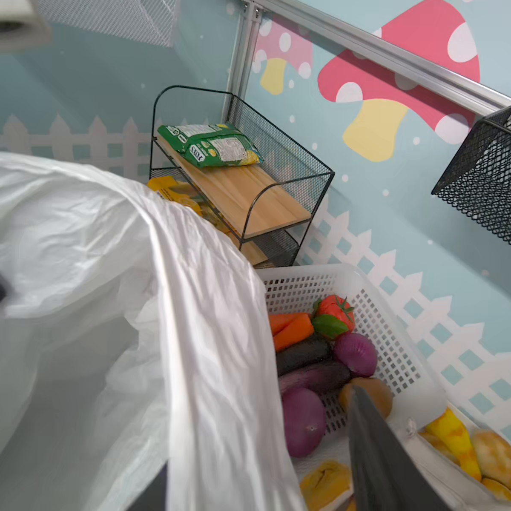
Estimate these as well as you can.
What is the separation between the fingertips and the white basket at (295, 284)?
40.9 cm
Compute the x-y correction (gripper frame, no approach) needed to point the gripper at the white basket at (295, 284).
1.4 cm right; 19.8 cm down
